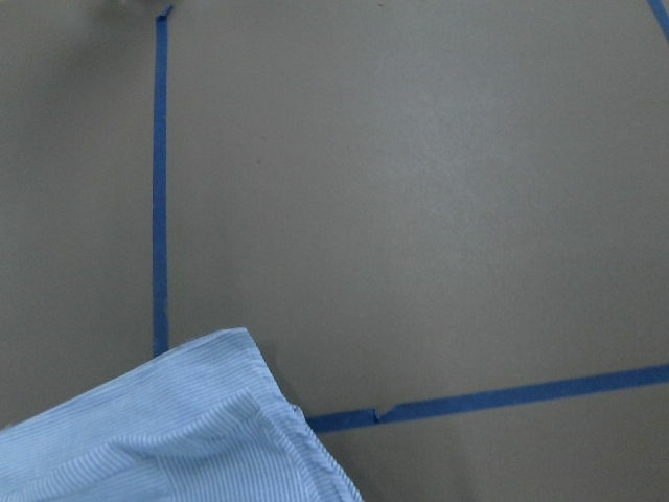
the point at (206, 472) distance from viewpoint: 10.6 inches
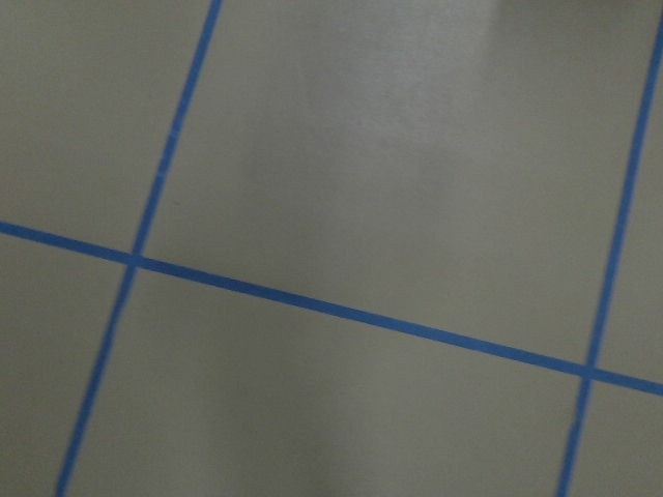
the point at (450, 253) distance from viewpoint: 16.3 inches
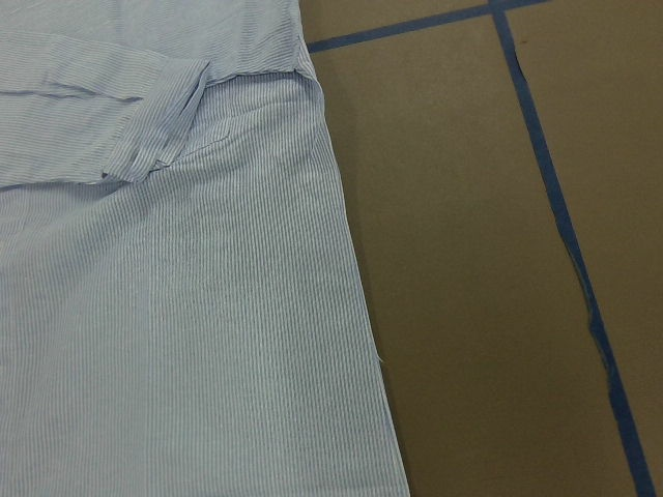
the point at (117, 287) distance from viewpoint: 13.6 inches
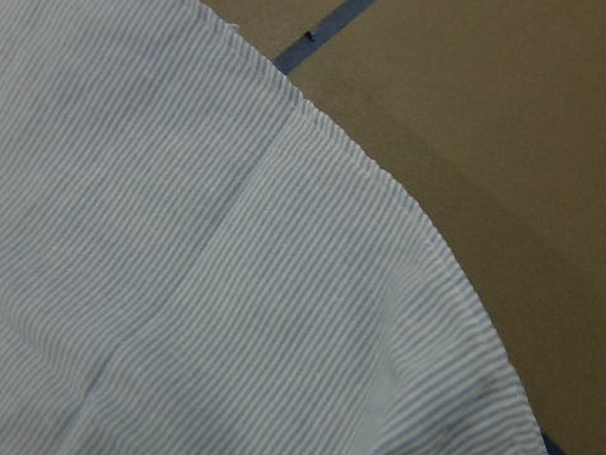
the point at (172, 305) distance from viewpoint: 7.9 inches
